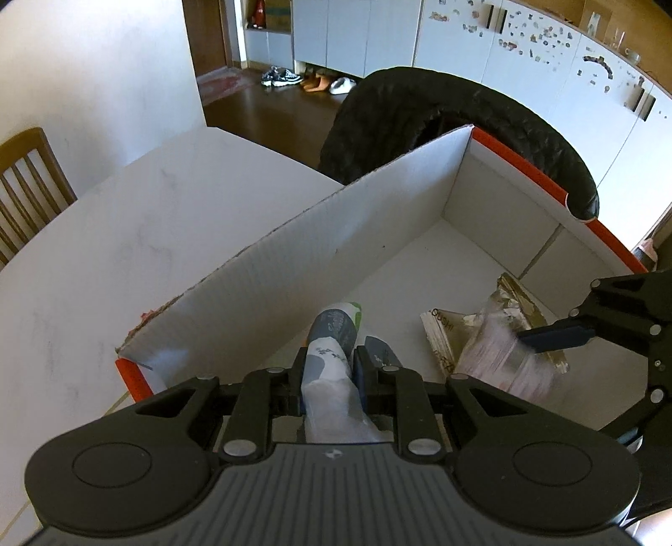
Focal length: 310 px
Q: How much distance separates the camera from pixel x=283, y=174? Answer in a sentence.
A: The range from the camera to pixel x=283, y=174 is 33.1 centimeters.
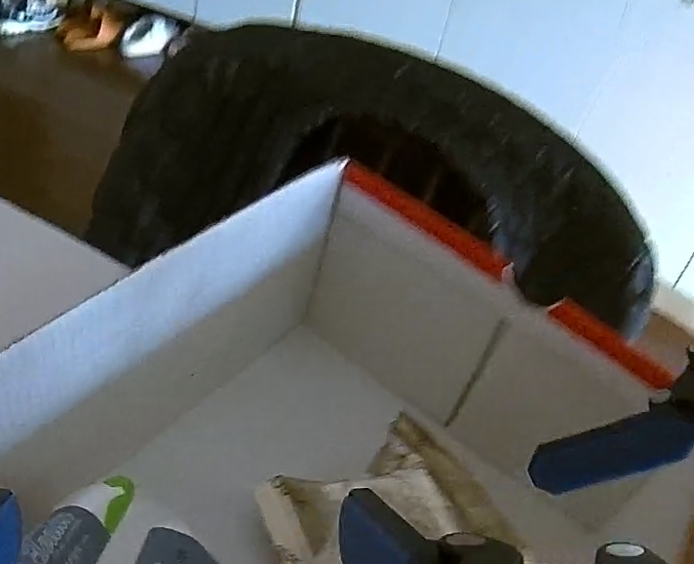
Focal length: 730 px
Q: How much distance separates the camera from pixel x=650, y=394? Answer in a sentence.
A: The range from the camera to pixel x=650, y=394 is 29.8 centimeters.
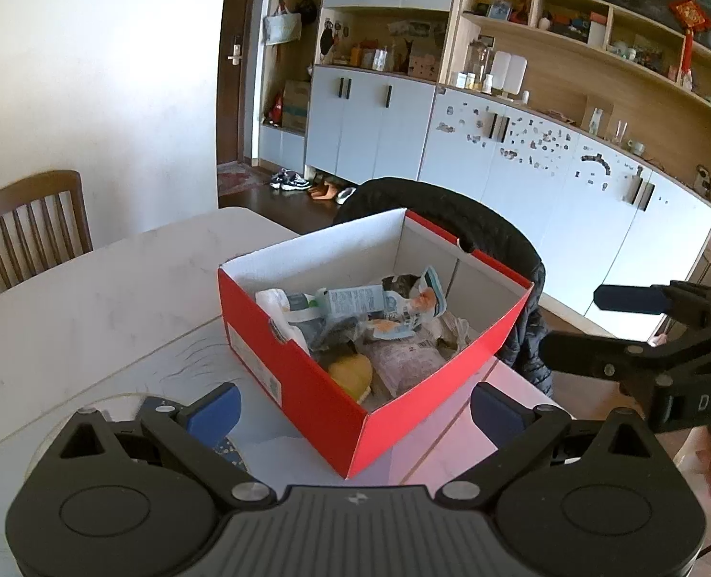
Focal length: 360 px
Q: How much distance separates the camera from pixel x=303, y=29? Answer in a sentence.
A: The range from the camera to pixel x=303, y=29 is 236.6 centimeters.
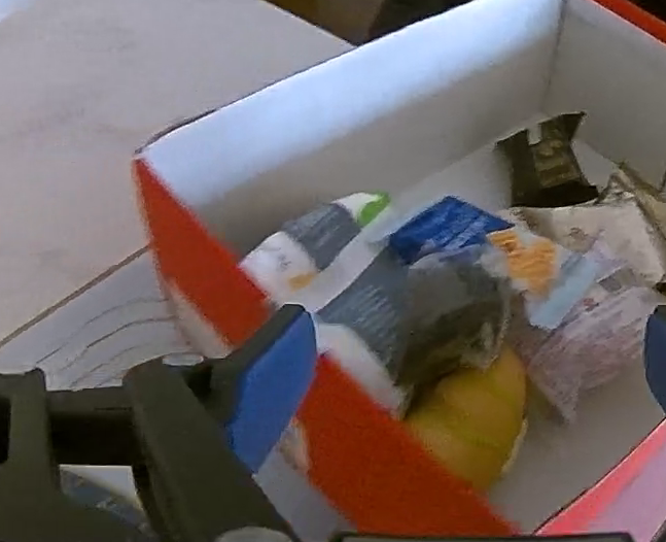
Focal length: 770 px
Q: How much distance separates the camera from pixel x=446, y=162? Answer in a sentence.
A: The range from the camera to pixel x=446, y=162 is 44.8 centimeters.
